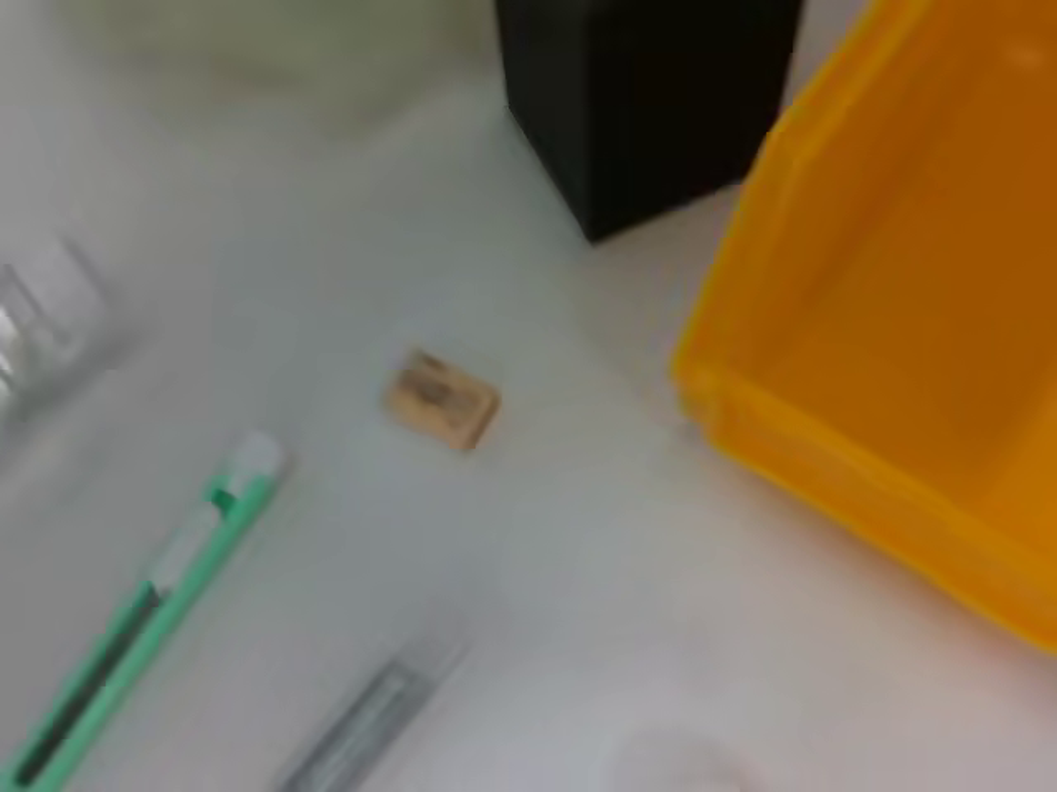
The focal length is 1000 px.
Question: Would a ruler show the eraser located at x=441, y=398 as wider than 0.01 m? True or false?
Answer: true

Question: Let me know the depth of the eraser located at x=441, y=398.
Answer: roughly 12.7 in

